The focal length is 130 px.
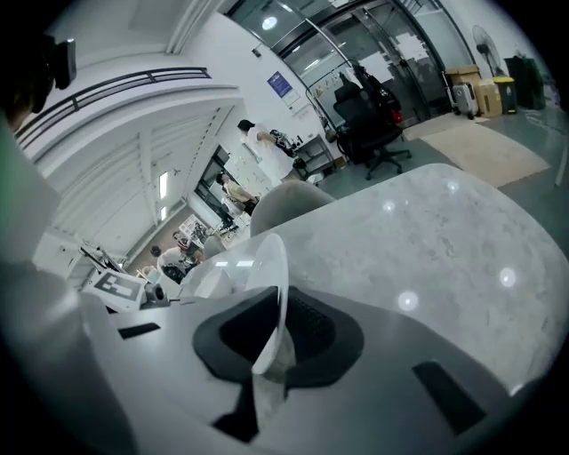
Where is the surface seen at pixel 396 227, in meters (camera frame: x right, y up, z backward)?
(0.131, -0.005, -0.130)

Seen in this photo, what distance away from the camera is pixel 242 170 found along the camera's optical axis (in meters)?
2.98

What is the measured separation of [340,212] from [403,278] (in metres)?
0.15

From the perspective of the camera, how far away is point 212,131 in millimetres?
2828

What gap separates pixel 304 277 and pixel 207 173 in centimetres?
541.4

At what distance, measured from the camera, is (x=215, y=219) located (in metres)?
5.16

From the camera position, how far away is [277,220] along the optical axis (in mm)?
455

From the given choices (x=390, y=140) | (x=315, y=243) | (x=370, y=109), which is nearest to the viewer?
(x=315, y=243)

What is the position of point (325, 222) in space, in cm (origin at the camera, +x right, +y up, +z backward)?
(7.4, 0.0, -22.8)

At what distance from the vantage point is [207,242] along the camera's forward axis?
0.64 metres

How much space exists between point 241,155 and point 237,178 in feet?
2.16

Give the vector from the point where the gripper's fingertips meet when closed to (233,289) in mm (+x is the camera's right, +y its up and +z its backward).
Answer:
(-100, -90, -155)

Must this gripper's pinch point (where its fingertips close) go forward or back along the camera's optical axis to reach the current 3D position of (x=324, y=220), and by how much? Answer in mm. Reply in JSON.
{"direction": "forward", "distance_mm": 126}

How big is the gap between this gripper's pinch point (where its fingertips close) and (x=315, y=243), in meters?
0.12

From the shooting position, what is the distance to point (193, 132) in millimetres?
2443

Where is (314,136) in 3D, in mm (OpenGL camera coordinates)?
(570, 1593, -2199)

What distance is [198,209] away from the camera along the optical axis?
4922 mm

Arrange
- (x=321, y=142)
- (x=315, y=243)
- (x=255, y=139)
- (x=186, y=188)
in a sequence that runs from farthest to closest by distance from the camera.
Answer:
(x=186, y=188)
(x=321, y=142)
(x=255, y=139)
(x=315, y=243)

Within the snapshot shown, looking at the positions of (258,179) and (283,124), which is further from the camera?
(258,179)

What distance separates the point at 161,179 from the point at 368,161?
3994mm

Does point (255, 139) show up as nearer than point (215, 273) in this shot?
No

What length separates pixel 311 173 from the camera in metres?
2.67

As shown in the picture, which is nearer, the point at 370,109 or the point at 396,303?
the point at 396,303

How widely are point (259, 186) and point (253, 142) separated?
1398mm

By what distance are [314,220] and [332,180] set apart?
219.6 cm

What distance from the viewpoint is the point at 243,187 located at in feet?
10.97

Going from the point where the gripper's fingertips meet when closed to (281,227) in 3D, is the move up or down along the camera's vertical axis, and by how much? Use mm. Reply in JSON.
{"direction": "up", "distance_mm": 40}
